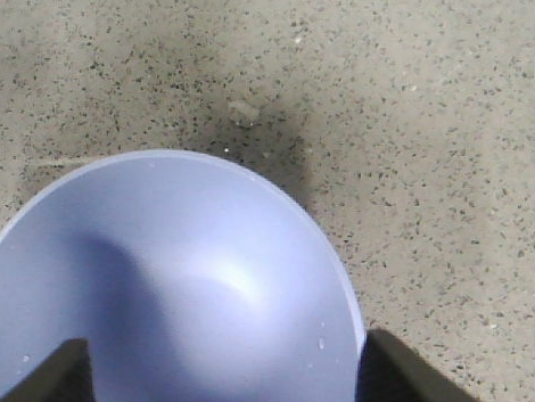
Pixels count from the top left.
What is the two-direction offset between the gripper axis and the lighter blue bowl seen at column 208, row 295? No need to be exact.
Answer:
left: 0.01 m, down: 0.05 m
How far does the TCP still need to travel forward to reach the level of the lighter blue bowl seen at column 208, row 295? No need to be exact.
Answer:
0.13 m
